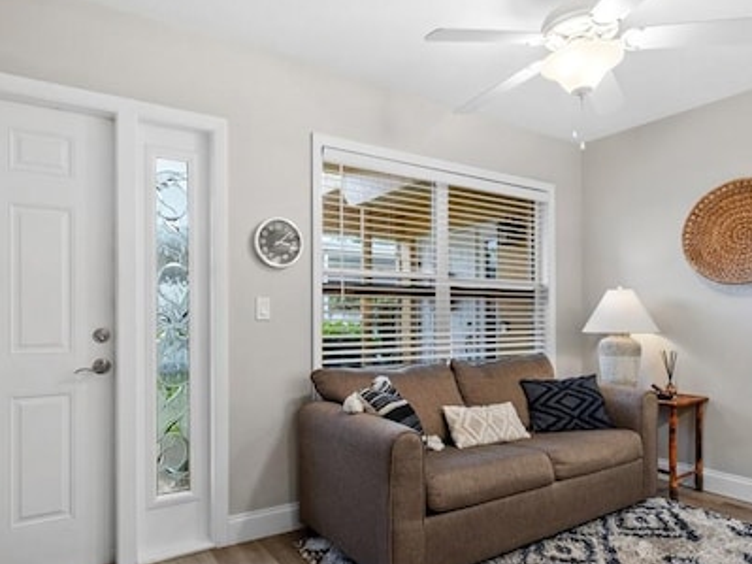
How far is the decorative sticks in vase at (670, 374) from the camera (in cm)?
347.9
